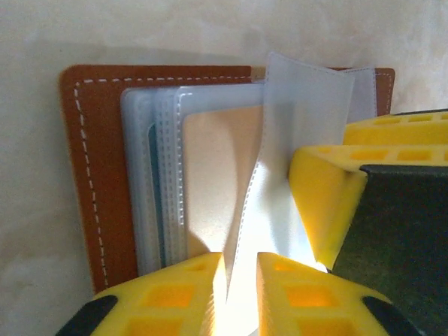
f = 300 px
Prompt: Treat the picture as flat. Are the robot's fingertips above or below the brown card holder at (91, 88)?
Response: Below.

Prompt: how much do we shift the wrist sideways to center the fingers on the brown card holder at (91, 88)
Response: 3.4 cm left.

